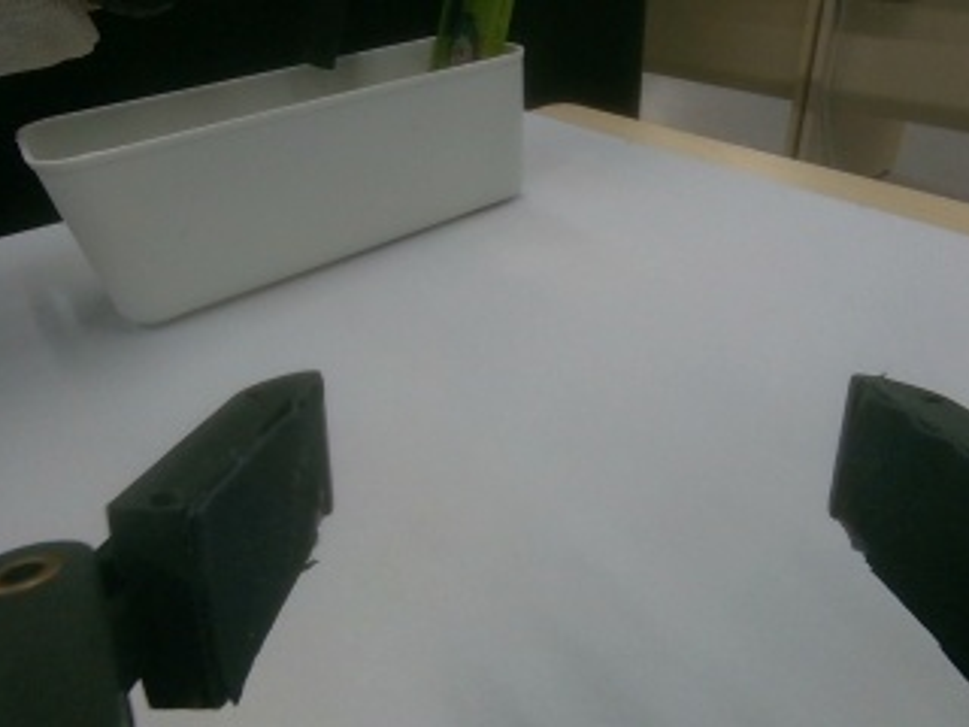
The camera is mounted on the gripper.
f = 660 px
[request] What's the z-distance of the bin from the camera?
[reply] 0.351 metres
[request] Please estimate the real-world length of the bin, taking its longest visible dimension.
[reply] 0.254 metres
